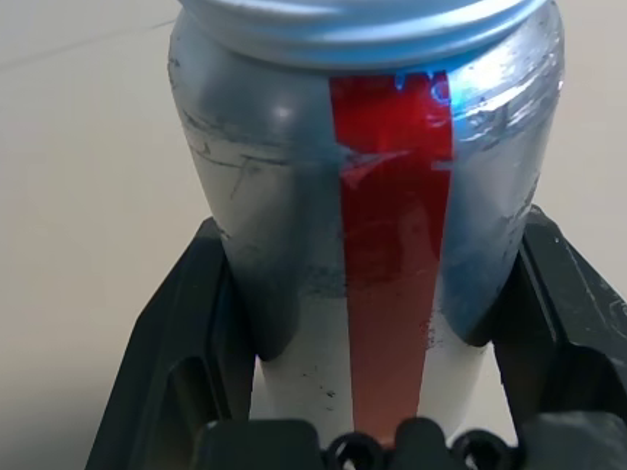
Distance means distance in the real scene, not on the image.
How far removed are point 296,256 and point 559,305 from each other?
3.9 cm

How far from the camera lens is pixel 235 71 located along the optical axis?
6.2 cm

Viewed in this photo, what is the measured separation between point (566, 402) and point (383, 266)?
0.034m

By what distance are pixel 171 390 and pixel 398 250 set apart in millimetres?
35

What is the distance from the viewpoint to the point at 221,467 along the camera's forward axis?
63 millimetres

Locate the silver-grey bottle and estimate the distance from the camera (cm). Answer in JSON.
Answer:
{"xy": [370, 150], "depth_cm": 6.1}

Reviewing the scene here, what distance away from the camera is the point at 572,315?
0.080 metres

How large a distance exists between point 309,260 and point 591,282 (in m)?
0.044

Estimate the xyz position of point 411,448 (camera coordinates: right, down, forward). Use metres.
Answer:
(0.010, 0.023, 0.062)

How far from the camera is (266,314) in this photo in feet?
0.296

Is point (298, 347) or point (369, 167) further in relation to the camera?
point (298, 347)

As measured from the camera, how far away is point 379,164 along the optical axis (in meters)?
0.062

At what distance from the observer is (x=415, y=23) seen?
54 mm

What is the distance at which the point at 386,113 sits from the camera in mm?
59

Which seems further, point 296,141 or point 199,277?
point 199,277

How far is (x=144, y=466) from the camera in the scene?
0.067 meters

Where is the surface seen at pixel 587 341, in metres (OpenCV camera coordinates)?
(0.036, 0.014, 0.076)
